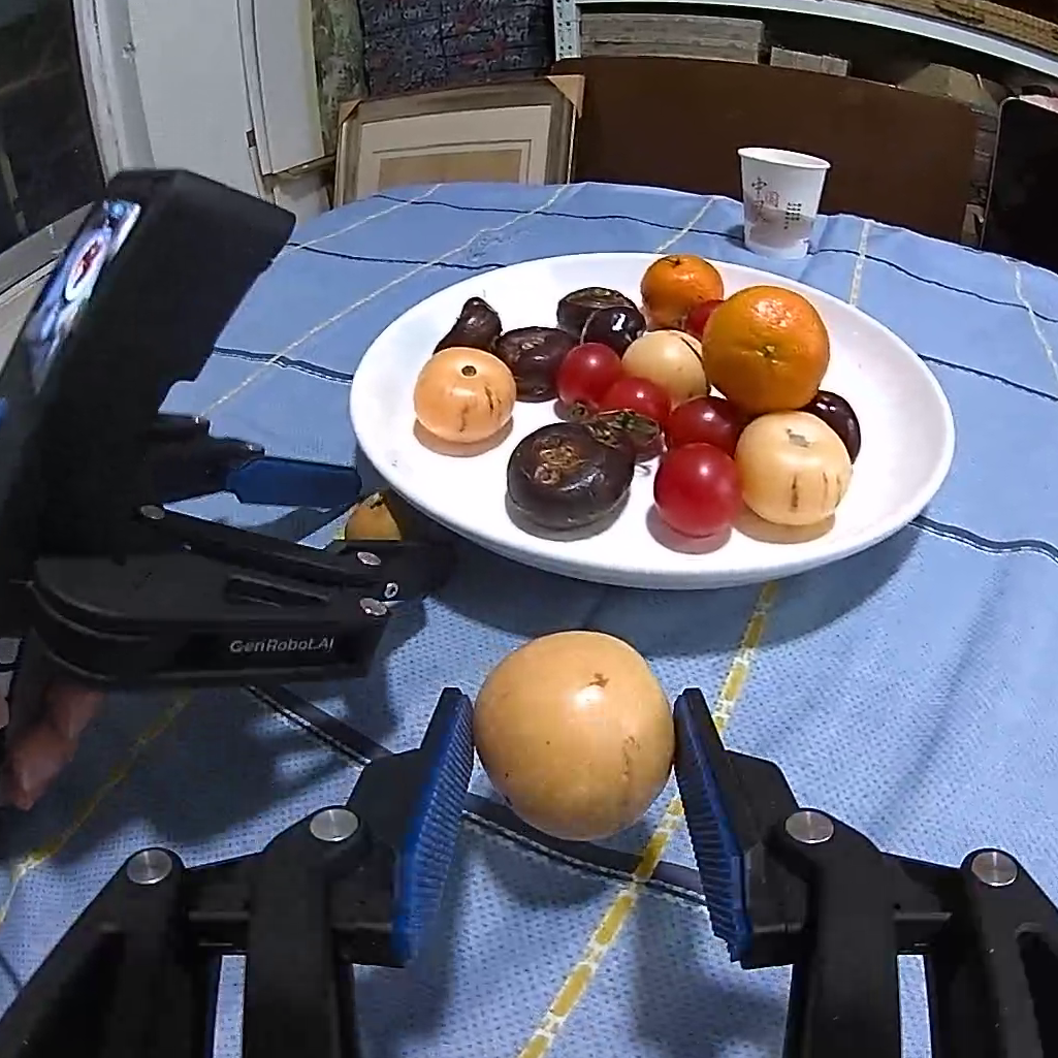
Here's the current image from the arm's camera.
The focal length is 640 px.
Q1. If this image were a map with north pointing up, which of the red tomato located at x=700, y=491 or the tan round fruit located at x=573, y=729 would lie further north?
A1. the red tomato

Q2. Flicking between left and right images of a stereo camera here, which would appear to jump more: the red tomato located at x=700, y=491 or the tan round fruit located at x=573, y=729?
A2. the tan round fruit

Q3. Suppose the red tomato located at x=700, y=491 gets flicked horizontally so it leaves the picture as soon as possible. Does it go left or right?
A3. right

Q4. Would the tan round fruit located at x=573, y=729 lead if the red tomato located at x=700, y=491 and the tan round fruit located at x=573, y=729 got reeled in toward the camera together?
A4. yes

Q5. Would shoving the plate located at x=894, y=393 rightward bring it closer to the middle of the picture?
A5. no

